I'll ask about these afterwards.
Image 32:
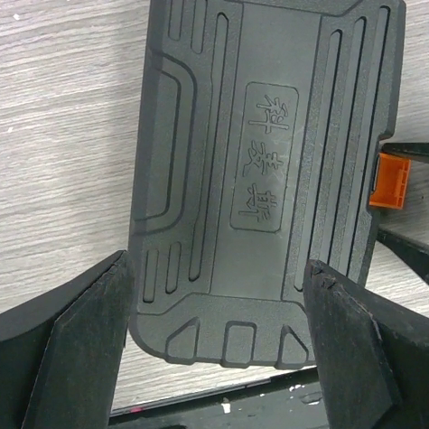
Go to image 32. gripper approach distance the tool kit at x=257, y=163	7.7 cm
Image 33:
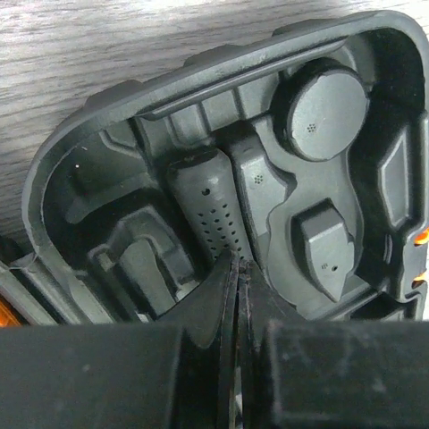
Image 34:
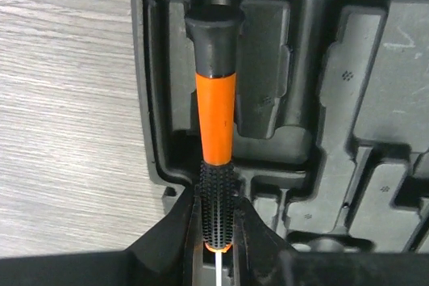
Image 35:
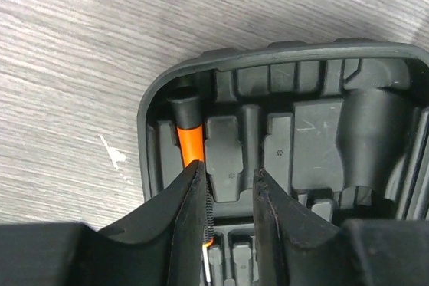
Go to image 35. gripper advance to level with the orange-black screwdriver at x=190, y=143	1.8 cm
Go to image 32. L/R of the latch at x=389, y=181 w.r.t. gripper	right
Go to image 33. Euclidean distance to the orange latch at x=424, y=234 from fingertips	9.9 cm
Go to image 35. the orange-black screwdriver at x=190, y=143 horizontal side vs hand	left
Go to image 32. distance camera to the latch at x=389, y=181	23.1 cm
